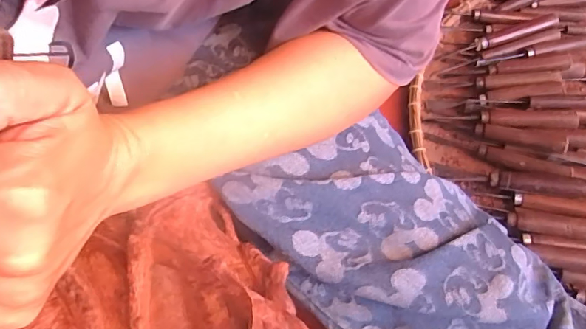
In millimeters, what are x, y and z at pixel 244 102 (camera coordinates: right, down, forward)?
(-26, -35, 262)

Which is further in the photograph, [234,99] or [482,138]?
[482,138]

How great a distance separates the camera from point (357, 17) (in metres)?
0.281

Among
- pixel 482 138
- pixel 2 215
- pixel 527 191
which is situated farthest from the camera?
pixel 482 138

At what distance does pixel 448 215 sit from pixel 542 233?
180mm

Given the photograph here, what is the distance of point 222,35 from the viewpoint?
1.172 feet

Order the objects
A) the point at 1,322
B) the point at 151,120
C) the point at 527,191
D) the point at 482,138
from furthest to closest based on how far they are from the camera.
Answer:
the point at 482,138 → the point at 527,191 → the point at 151,120 → the point at 1,322

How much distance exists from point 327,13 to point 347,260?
169 millimetres

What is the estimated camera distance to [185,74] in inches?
13.87

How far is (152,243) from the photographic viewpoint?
27.6 centimetres

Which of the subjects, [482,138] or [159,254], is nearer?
[159,254]

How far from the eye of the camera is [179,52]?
1.107 feet

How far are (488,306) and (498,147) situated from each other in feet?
0.823

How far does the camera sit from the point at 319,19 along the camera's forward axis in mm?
282

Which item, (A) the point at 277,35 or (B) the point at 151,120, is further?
(A) the point at 277,35

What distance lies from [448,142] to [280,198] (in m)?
0.285

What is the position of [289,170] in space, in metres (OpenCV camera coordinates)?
(-0.001, 0.004, 0.334)

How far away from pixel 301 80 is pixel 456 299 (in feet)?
0.593

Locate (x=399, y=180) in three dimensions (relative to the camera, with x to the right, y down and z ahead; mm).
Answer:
(81, 12, 333)

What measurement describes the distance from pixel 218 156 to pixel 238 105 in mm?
30

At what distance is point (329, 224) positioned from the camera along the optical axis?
0.328m

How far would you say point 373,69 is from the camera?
296 millimetres

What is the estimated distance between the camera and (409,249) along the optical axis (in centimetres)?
31.9
